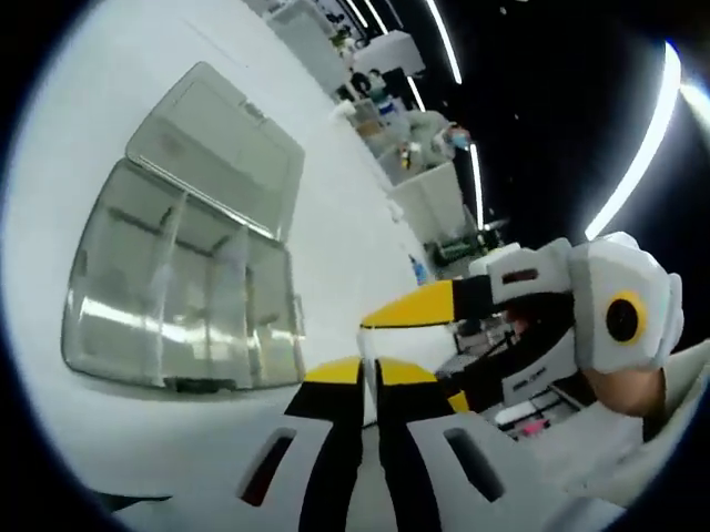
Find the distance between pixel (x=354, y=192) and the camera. 65 cm
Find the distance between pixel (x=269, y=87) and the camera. 38 cm
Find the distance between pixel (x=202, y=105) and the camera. 13 cm
